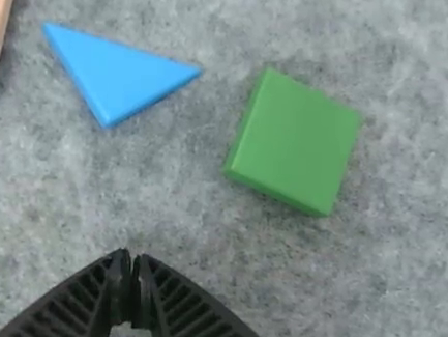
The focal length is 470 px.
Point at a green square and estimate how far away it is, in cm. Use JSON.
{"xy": [294, 140], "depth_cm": 14.4}
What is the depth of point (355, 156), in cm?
16.0
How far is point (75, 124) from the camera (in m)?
0.14
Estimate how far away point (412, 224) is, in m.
0.16
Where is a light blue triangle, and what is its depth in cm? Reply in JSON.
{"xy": [118, 78], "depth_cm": 13.7}
